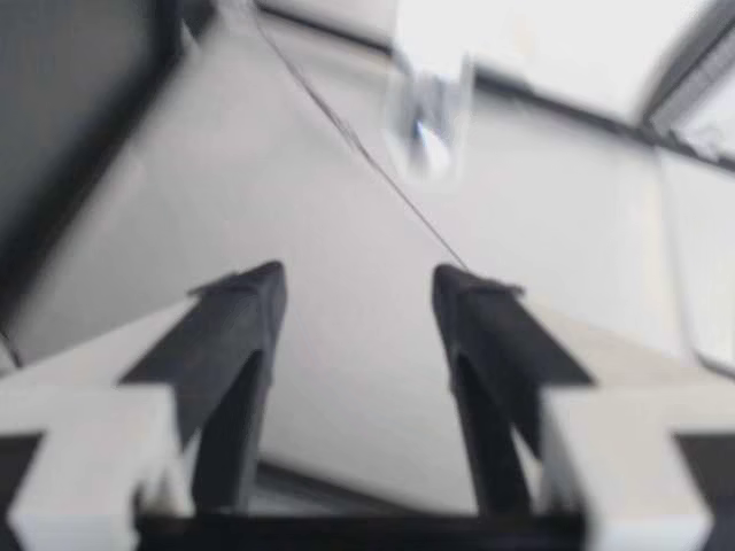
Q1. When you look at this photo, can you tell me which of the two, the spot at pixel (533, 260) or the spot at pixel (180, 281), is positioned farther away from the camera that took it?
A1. The spot at pixel (533, 260)

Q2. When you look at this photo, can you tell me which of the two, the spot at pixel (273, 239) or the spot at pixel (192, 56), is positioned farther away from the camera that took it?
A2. The spot at pixel (192, 56)

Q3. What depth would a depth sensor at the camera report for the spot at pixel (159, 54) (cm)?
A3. Approx. 80.8cm

